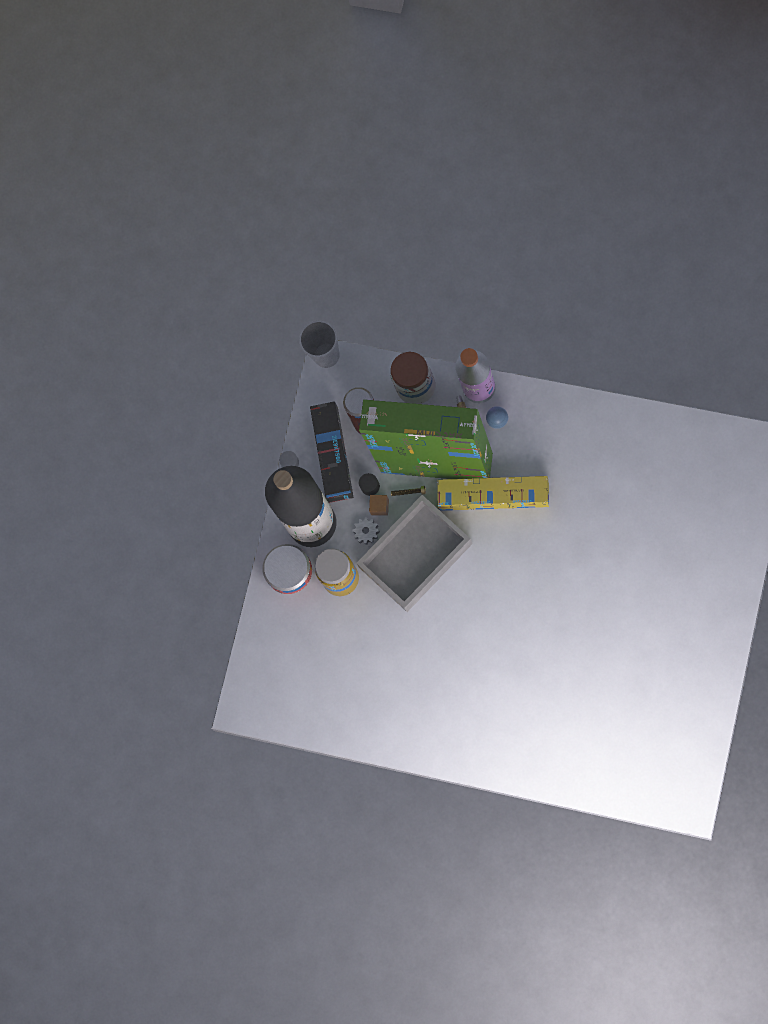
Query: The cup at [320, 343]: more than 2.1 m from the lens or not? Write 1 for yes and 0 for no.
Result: 1
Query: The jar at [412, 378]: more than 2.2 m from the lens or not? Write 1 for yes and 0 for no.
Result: 1
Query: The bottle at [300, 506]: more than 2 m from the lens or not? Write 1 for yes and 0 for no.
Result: 1
